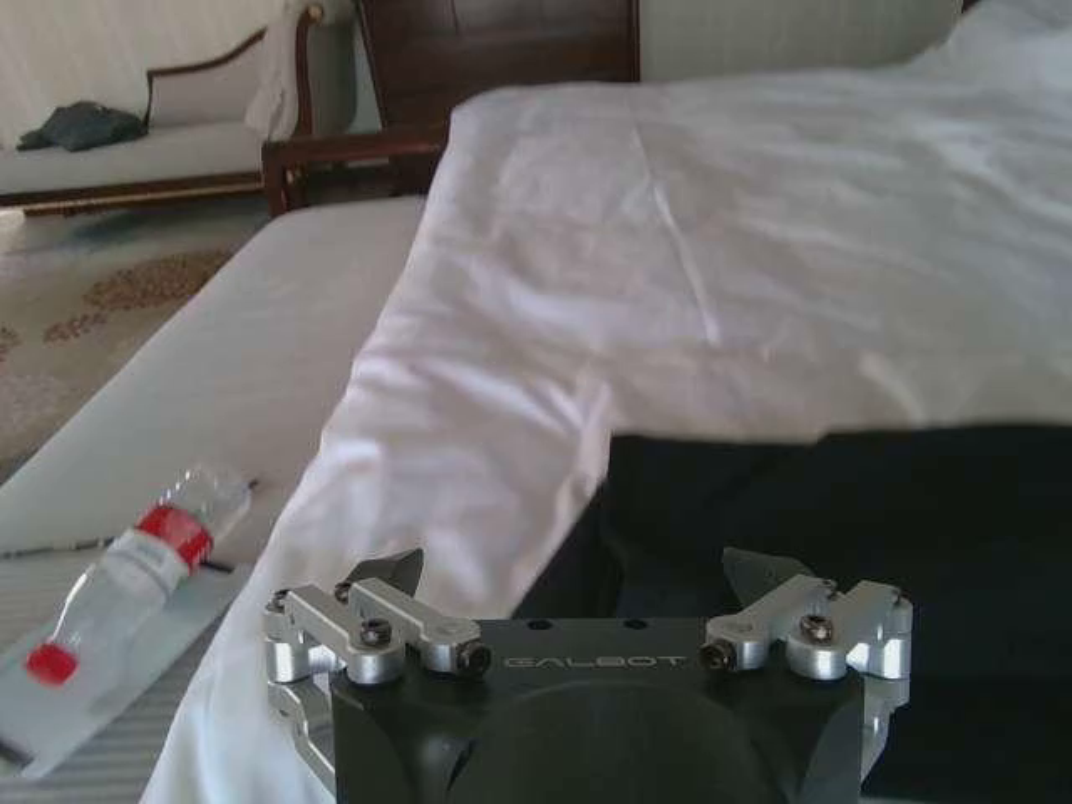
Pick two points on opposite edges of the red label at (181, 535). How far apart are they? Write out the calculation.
Actual span ≈ 5.8 cm
Opposite edges: (151, 511), (206, 555)
Span in pixels = √((206 − 151)² + (555 − 511)²) = 70 px
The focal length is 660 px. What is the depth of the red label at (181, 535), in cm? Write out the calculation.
Depth = focal length × actual span ÷ span in pixels = 660 × 5.8 ÷ 70 = 54.7 cm
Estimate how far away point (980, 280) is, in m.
0.56
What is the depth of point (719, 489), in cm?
34.1
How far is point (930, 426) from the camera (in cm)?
39.6
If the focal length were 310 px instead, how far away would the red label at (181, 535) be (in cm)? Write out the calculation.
Depth = focal length × actual span ÷ span in pixels = 310 × 5.8 ÷ 70 = 25.7 cm
